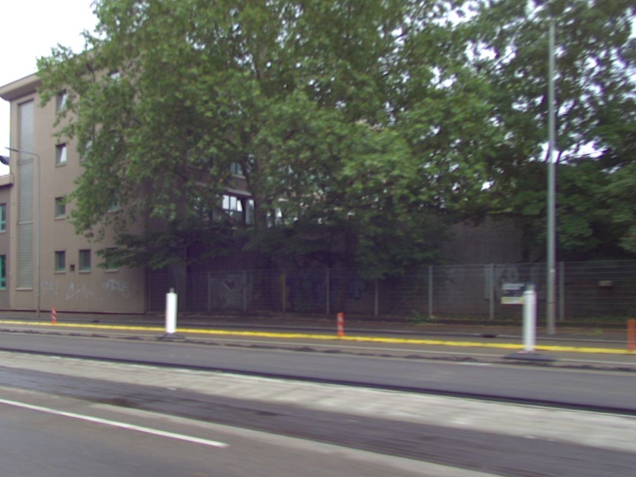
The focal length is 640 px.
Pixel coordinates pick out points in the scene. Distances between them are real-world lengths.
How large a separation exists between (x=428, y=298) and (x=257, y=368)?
1863 cm

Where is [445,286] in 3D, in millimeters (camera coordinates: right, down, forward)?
(5942, 2273, 31736)

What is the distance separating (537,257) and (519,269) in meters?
1.17

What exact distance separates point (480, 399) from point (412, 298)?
68.4ft

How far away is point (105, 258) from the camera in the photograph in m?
39.1

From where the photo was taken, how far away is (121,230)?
33.6m

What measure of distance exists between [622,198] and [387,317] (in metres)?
10.3

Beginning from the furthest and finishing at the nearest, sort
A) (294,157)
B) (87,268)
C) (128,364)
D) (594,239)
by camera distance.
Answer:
(87,268) > (594,239) > (294,157) > (128,364)

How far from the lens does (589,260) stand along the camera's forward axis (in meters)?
26.8

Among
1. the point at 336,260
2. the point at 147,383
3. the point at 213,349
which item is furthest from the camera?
the point at 336,260

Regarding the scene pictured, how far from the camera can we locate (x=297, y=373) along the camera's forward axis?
1053 cm

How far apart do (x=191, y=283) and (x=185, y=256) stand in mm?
2344

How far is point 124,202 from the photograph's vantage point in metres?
32.5

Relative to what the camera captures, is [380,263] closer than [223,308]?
Yes

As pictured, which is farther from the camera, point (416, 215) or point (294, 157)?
point (416, 215)

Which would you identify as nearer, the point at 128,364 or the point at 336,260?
the point at 128,364

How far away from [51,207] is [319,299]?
20.4 m

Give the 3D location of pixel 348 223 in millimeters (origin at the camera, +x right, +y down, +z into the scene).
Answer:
(1288, -617, 29359)

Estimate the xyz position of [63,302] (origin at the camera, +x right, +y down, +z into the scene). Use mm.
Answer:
(-17330, 4154, 41235)

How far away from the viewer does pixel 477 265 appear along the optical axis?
105 feet

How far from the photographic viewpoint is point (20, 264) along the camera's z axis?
44832 millimetres

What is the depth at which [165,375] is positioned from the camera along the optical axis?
11.1 metres

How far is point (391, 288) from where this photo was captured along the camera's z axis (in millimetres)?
30126
